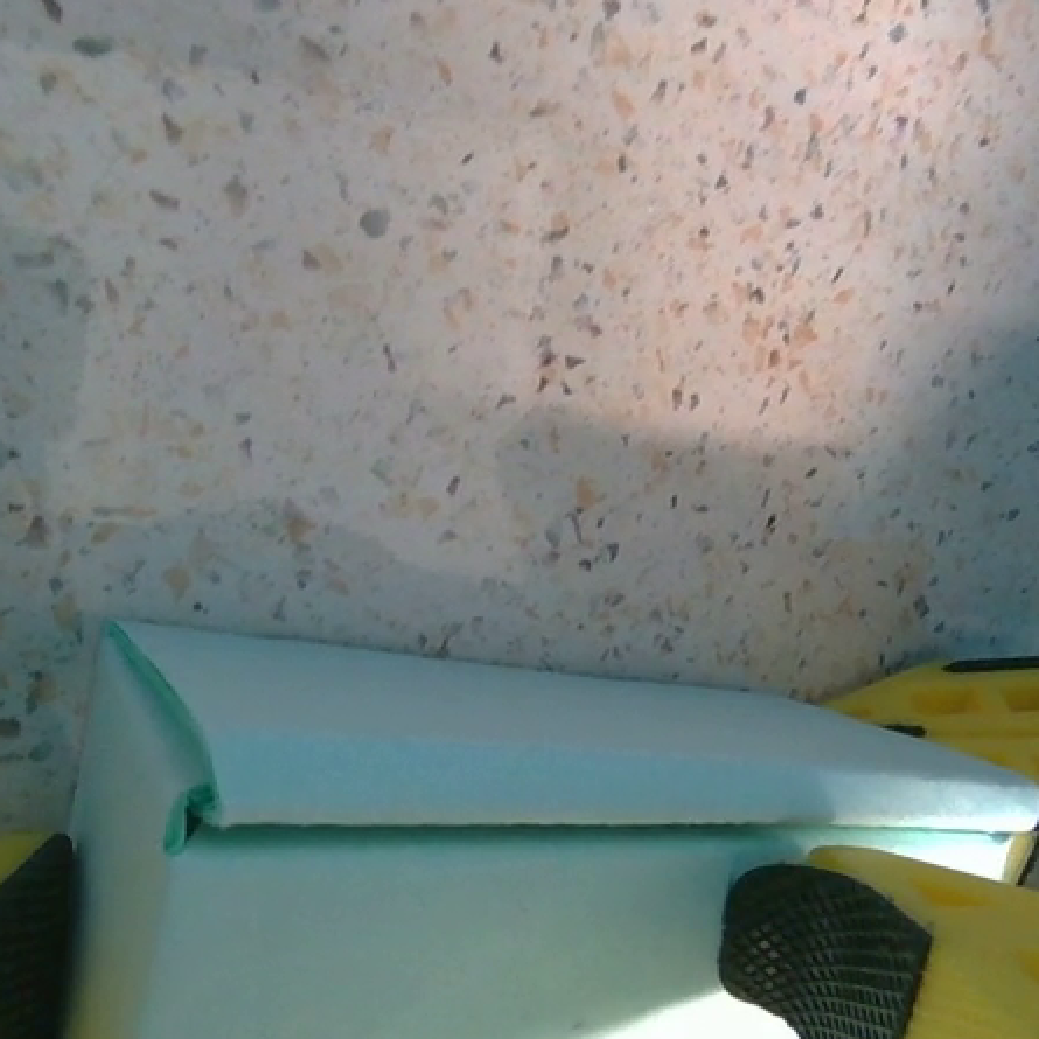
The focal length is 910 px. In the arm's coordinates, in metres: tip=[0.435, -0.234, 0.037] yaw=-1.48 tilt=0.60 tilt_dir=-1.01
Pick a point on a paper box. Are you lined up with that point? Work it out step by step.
Paper box: pixel (388, 883)
Where the gripper would land if it went straight down: (439, 888)
Error right in the image ≈ -0.013 m
Error up in the image ≈ 0.011 m
Image right, in the arm's axes = (cos(yaw), sin(yaw)) = (cos(-1.48), sin(-1.48)) = (0.091, -0.996)
Image up, in the arm's axes = (-sin(yaw), cos(yaw)) = (0.996, 0.091)
Move = error right · image right + error up · image up = -0.013 · (0.091, -0.996) + 0.011 · (0.996, 0.091) = (0.010, 0.014) m
Goal = tip + move = (0.435, -0.234) + (0.010, 0.014) = (0.445, -0.220) m
Distance to move = √(0.010² + 0.014²) = 0.017 m
Lined up (within 0.02 m)? 0.017 < 0.02, so yes
